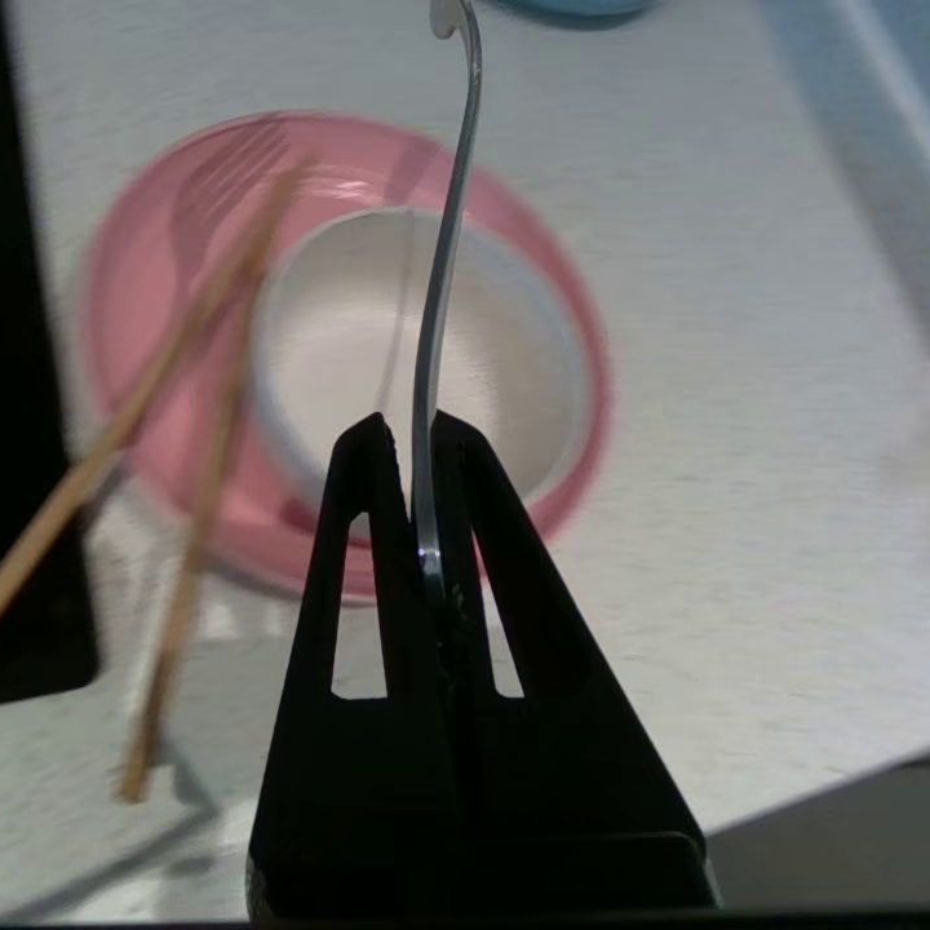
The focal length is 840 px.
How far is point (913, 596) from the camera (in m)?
0.363
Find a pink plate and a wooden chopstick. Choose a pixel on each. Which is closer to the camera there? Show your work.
Pink plate: pixel (384, 165), depth ≈ 34.5 cm
Wooden chopstick: pixel (200, 521), depth ≈ 26.6 cm
Depths: 26.6 < 34.5
Closer: wooden chopstick
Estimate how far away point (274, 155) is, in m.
0.330
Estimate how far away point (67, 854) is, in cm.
25.0
